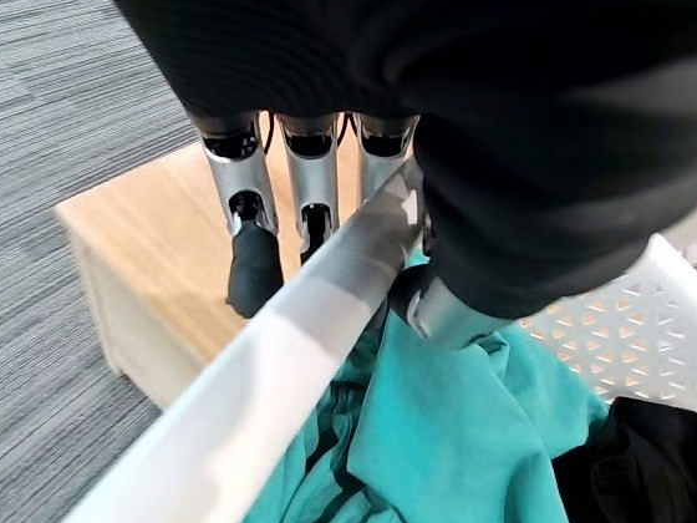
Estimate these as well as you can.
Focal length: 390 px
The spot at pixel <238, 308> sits 0.119 metres from the camera.
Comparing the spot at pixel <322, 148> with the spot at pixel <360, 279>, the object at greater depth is the spot at pixel <322, 148>.
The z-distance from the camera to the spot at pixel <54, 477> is 0.475 metres.
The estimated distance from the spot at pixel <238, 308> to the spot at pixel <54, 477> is 0.540 metres.
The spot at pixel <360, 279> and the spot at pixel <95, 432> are 0.567 metres apart.
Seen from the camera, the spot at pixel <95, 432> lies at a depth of 0.509 metres.
